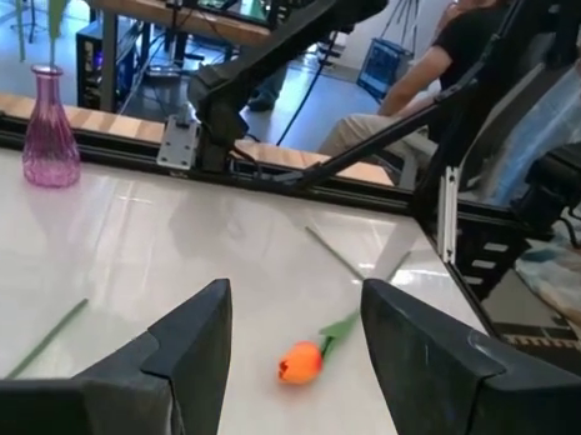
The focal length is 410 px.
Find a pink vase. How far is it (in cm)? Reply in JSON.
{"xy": [50, 133], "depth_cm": 50.2}
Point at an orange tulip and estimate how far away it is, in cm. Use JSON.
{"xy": [302, 363], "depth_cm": 36.5}
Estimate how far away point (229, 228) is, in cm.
55.0
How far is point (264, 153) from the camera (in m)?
0.731
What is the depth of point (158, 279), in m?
0.444
